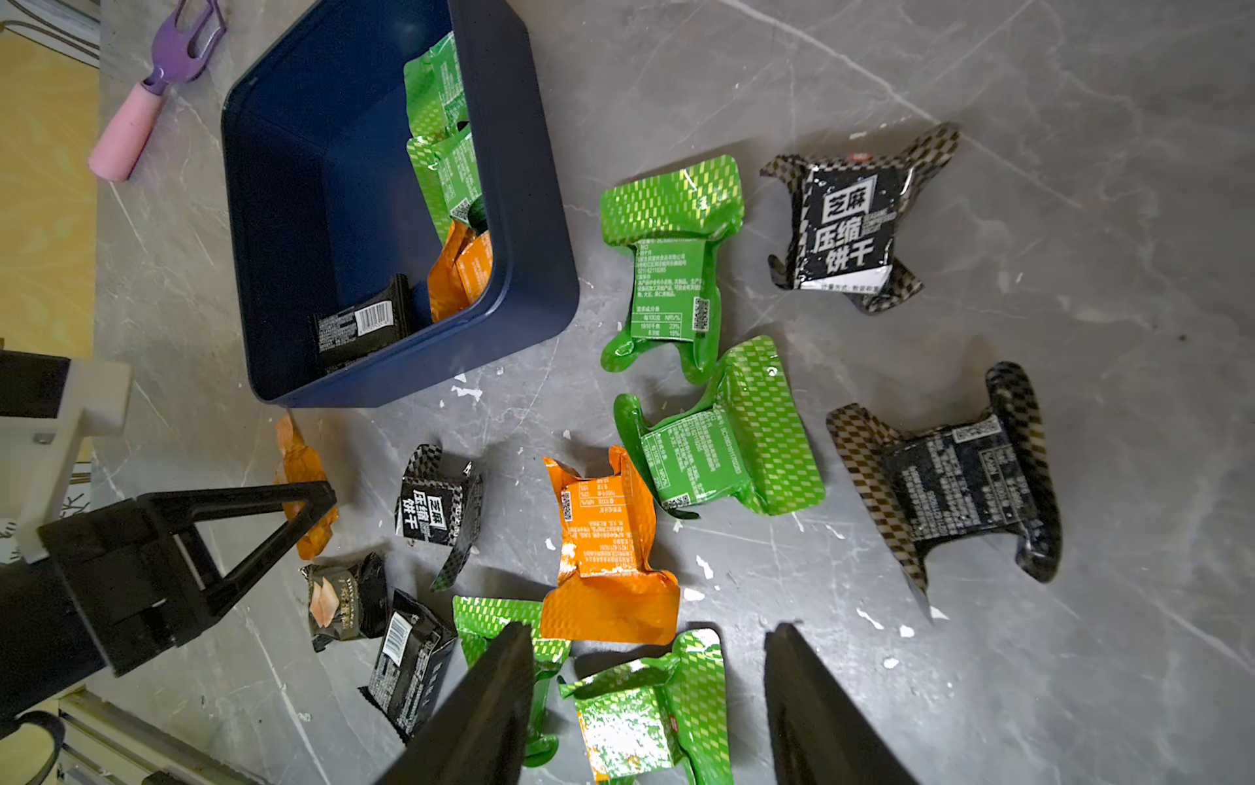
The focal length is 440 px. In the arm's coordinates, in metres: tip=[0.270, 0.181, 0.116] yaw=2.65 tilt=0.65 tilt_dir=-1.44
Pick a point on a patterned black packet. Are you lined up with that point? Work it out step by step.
Patterned black packet: pixel (948, 483)
Where the gripper would land if it went straight down: (741, 528)
Error right in the image ≈ 0.075 m
Error up in the image ≈ 0.025 m
Image right, in the arm's axes = (cos(yaw), sin(yaw)) = (cos(2.65), sin(2.65)) = (-0.882, 0.472)
Image up, in the arm's axes = (-sin(yaw), cos(yaw)) = (-0.472, -0.882)
Move = error right × image right + error up × image up = 0.075 × (-0.882, 0.472) + 0.025 × (-0.472, -0.882) = (-0.078, 0.013) m
Target = tip + move = (0.270, 0.181) + (-0.078, 0.013) = (0.192, 0.194) m
Distance to move = √((-0.078)² + 0.013²) = 0.079 m
Lined up (within 0.02 m)? 0.079 ≥ 0.02, so no
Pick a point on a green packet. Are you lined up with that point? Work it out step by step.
Green packet: pixel (729, 448)
Where the gripper would land if it went straight down: (741, 528)
Error right in the image ≈ -0.001 m
Error up in the image ≈ 0.035 m
Image right, in the arm's axes = (cos(yaw), sin(yaw)) = (cos(2.65), sin(2.65)) = (-0.882, 0.472)
Image up, in the arm's axes = (-sin(yaw), cos(yaw)) = (-0.472, -0.882)
Move = error right × image right + error up × image up = -0.001 × (-0.882, 0.472) + 0.035 × (-0.472, -0.882) = (-0.016, -0.031) m
Target = tip + move = (0.270, 0.181) + (-0.016, -0.031) = (0.254, 0.150) m
Distance to move = √((-0.016)² + (-0.031)²) = 0.035 m
Lined up (within 0.02 m)? 0.035 ≥ 0.02, so no
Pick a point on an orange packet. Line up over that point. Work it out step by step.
Orange packet: pixel (612, 600)
Where the gripper would land if it went straight down: (741, 528)
Error right in the image ≈ -0.054 m
Error up in the image ≈ -0.032 m
Image right, in the arm's axes = (cos(yaw), sin(yaw)) = (cos(2.65), sin(2.65)) = (-0.882, 0.472)
Image up, in the arm's axes = (-sin(yaw), cos(yaw)) = (-0.472, -0.882)
Move = error right × image right + error up × image up = -0.054 × (-0.882, 0.472) + (-0.032) × (-0.472, -0.882) = (0.063, 0.003) m
Target = tip + move = (0.270, 0.181) + (0.063, 0.003) = (0.333, 0.184) m
Distance to move = √(0.063² + 0.003²) = 0.063 m
Already lined up (within 0.02 m)? 0.063 ≥ 0.02, so no
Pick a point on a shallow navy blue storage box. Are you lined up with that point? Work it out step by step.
Shallow navy blue storage box: pixel (333, 227)
Where the gripper would land if it went straight down: (741, 528)
Error right in the image ≈ -0.282 m
Error up in the image ≈ 0.169 m
Image right, in the arm's axes = (cos(yaw), sin(yaw)) = (cos(2.65), sin(2.65)) = (-0.882, 0.472)
Image up, in the arm's axes = (-sin(yaw), cos(yaw)) = (-0.472, -0.882)
Move = error right × image right + error up × image up = -0.282 × (-0.882, 0.472) + 0.169 × (-0.472, -0.882) = (0.169, -0.282) m
Target = tip + move = (0.270, 0.181) + (0.169, -0.282) = (0.439, -0.101) m
Distance to move = √(0.169² + (-0.282)²) = 0.329 m
Lined up (within 0.02 m)? 0.329 ≥ 0.02, so no
